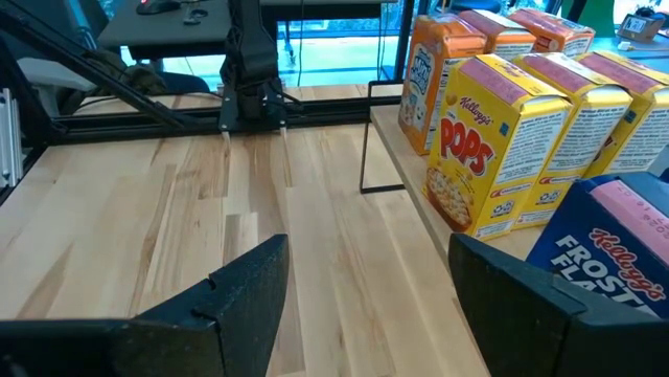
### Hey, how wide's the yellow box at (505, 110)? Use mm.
~79 mm

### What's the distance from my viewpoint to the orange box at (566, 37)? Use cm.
~30.4 cm

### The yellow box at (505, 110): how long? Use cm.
~12.5 cm

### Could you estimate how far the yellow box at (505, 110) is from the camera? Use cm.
~20.2 cm

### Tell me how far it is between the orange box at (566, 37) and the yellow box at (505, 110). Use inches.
~6.8 in

